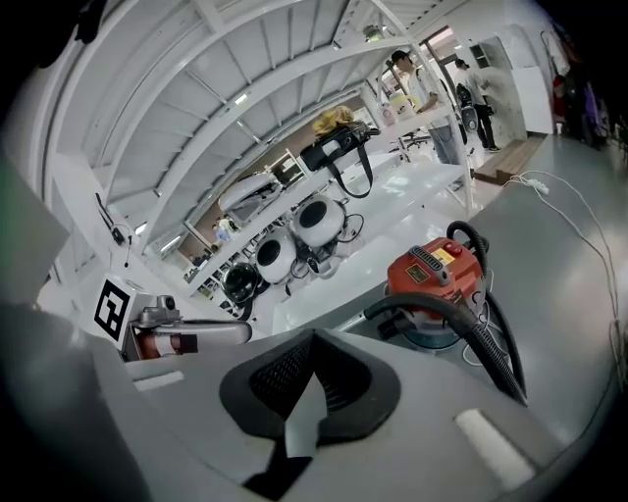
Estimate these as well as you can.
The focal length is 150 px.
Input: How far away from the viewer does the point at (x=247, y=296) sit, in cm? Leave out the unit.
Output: 100.7
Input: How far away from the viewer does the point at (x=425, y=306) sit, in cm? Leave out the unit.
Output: 26.4
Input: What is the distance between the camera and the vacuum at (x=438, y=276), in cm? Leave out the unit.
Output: 29.1
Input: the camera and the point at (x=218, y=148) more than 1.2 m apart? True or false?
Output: False
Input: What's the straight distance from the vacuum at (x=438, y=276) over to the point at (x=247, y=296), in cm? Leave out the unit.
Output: 108.8
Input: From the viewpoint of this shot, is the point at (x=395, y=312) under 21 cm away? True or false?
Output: False
